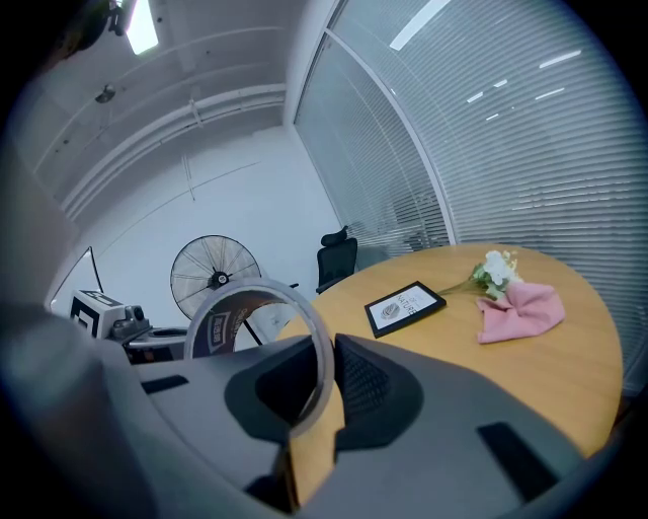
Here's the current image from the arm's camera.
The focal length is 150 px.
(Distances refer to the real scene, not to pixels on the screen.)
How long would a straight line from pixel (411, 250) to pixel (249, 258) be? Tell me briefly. Looks like 123.0 centimeters.
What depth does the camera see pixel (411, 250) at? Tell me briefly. Estimated at 91.6 centimeters.
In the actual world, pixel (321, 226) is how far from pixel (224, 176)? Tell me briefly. About 119.9 centimeters, straight-line.
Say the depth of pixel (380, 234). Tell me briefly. That's 111.9 centimeters.
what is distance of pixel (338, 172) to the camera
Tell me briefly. Maybe 118.6 centimeters.
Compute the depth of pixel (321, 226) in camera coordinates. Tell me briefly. That's 159.6 centimeters.
